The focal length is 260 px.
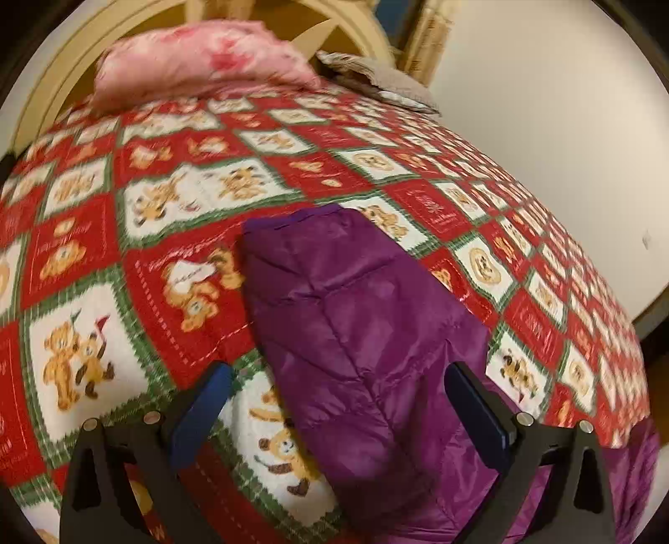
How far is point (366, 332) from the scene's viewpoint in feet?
0.39

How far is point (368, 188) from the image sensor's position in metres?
0.24

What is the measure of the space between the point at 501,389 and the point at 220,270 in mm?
195

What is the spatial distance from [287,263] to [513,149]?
5.722 feet

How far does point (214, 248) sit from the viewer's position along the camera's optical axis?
0.14 m

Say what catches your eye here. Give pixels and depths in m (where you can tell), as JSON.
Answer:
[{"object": "pink pillow", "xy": [201, 63]}, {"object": "cream headboard", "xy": [54, 71]}, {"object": "quilt", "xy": [126, 260]}, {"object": "grey striped pillow", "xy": [376, 75], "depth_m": 0.683}]

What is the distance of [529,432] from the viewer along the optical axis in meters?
0.05

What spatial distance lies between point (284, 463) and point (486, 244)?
0.973ft

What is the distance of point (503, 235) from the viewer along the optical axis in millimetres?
311

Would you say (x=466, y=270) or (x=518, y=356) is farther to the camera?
(x=466, y=270)

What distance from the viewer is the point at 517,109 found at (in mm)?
989

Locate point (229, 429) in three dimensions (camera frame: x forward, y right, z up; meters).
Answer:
(0.085, -0.042, -0.054)

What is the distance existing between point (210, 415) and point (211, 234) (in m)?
0.10

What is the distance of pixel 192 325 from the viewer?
10.5cm

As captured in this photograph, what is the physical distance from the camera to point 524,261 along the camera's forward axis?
0.29 meters

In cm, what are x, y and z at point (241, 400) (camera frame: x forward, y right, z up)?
(9.4, -3.8, -4.5)

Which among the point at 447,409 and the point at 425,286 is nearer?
the point at 447,409

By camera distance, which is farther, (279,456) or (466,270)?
(466,270)
